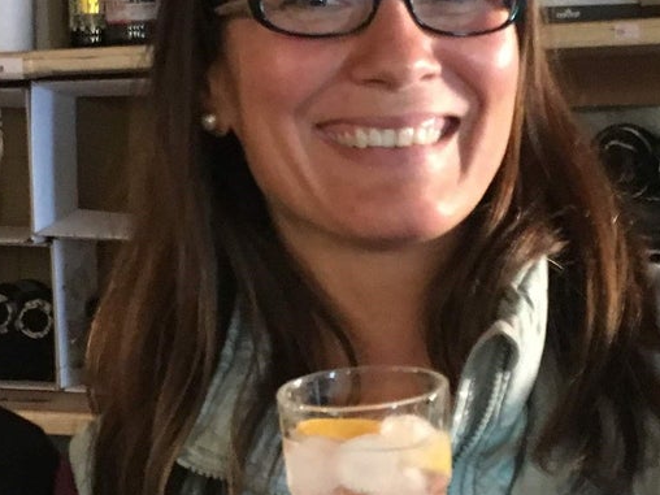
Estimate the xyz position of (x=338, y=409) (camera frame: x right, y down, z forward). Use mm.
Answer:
(6, 131, 1079)

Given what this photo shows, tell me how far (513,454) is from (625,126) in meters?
1.78

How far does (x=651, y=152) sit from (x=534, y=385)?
1.64 meters

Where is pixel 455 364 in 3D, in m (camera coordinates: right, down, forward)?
(0.14, 0.13, 1.53)

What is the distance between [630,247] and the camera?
5.28 feet

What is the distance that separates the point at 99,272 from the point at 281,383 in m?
1.88

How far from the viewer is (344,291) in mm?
1590

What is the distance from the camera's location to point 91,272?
322 cm

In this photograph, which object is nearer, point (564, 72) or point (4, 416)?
point (4, 416)

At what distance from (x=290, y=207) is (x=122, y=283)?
275mm

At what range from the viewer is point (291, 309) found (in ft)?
5.16

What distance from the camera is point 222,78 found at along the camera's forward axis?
1615mm

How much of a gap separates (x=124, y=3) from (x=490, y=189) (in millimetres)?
1460

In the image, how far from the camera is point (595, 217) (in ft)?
5.27

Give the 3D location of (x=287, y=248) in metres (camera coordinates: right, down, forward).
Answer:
(-0.05, 0.00, 1.63)

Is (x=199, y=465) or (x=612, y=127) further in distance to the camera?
(x=612, y=127)

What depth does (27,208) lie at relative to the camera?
3676mm

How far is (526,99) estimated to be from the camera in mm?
1649

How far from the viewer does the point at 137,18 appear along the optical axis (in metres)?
2.85

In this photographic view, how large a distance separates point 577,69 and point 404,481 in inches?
87.3
